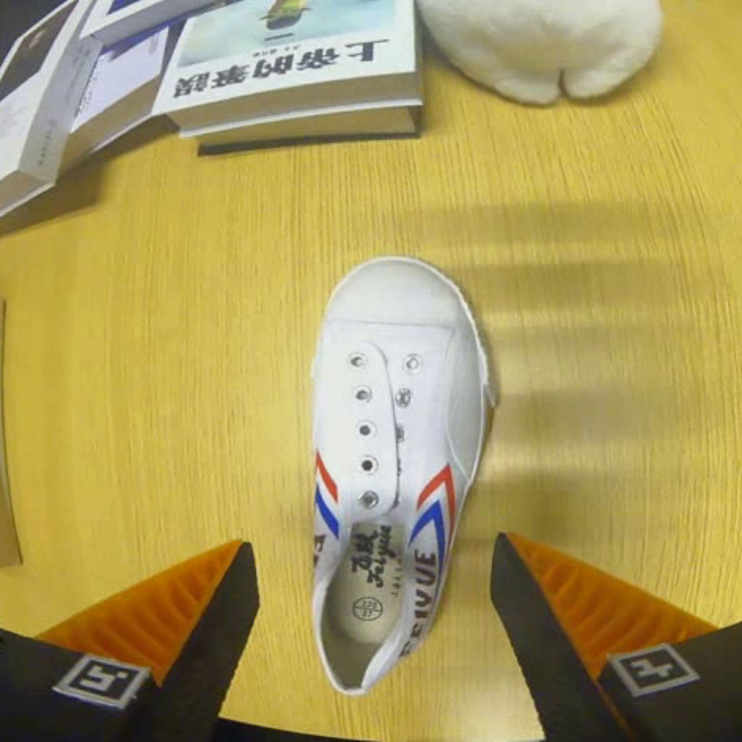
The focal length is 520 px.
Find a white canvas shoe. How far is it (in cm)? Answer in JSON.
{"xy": [400, 360], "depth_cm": 23.6}
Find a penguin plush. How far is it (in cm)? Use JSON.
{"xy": [519, 46], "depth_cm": 23.2}
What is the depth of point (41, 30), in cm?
34.2
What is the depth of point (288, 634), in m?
0.27
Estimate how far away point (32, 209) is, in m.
0.39
